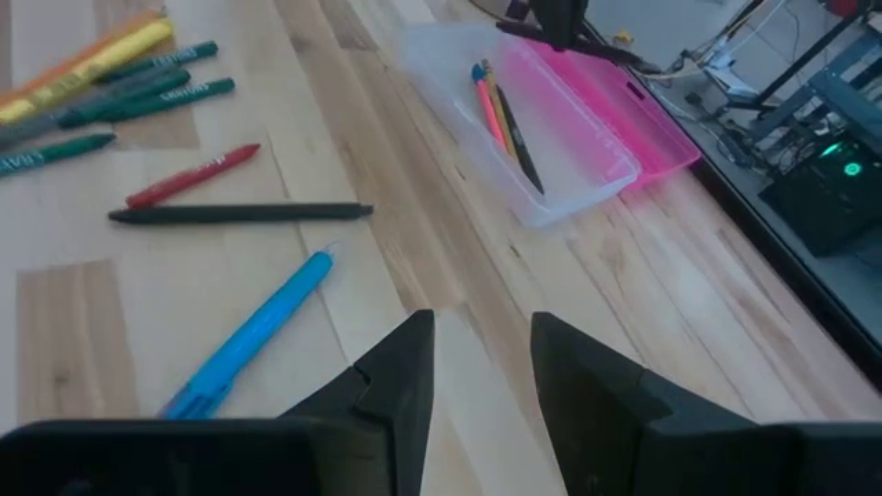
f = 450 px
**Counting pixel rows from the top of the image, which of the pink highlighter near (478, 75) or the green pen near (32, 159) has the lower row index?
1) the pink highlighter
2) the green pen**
1)

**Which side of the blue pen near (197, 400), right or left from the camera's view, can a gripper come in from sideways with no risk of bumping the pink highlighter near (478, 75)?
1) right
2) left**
2)

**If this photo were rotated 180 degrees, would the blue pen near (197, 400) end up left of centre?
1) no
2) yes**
1)

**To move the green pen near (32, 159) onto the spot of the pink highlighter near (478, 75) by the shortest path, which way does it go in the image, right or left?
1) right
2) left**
1)

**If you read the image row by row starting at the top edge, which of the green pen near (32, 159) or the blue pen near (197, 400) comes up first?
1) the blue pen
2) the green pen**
2)

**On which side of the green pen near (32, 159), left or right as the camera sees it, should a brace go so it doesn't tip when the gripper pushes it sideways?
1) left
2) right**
1)

